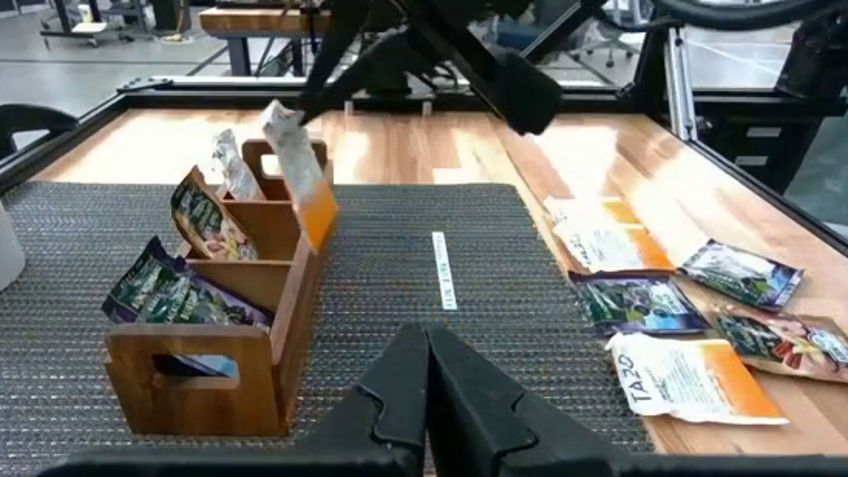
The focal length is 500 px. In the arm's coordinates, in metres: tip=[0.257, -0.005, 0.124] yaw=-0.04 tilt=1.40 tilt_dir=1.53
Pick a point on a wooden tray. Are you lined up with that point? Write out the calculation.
Wooden tray: pixel (221, 331)
Spot straight below the gripper: below the image
Gap right in the image: about -0.084 m
Gap up in the image: about 0.090 m
Image right, in the arm's axes = (cos(yaw), sin(yaw)) = (cos(-0.04), sin(-0.04)) = (0.999, -0.040)
Image up, in the arm's axes = (-sin(yaw), cos(yaw)) = (0.040, 0.999)
Move = gap right * image right + gap up * image up = -0.084 * (0.999, -0.040) + 0.090 * (0.040, 0.999) = (-0.080, 0.093) m
Target = tip + move = (0.257, -0.005) + (-0.080, 0.093) = (0.177, 0.088) m
Distance to move = sqrt((-0.080)^2 + 0.093^2) = 0.123 m
Lined up (within 0.02 m)? 0.123 >= 0.02, so no
